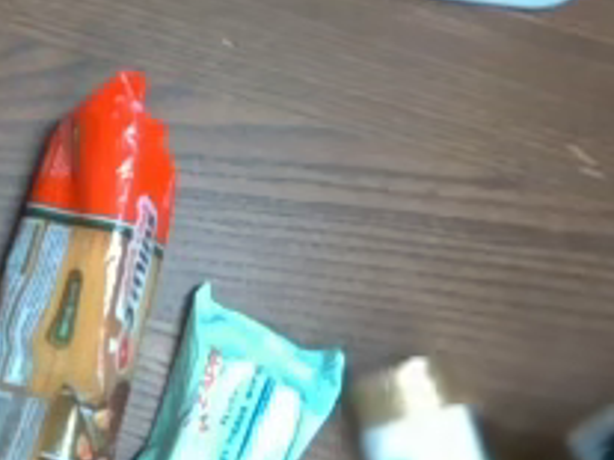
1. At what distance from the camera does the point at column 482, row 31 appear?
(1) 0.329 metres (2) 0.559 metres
(2)
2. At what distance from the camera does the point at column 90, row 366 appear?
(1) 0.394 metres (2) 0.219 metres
(1)
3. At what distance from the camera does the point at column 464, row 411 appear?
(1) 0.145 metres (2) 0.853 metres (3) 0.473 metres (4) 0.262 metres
(3)
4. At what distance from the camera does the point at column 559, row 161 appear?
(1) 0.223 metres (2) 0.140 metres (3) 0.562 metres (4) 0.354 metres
(3)
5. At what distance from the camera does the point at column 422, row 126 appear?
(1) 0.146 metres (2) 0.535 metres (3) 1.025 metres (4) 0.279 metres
(2)
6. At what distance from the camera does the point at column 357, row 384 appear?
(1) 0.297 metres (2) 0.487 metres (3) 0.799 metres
(2)
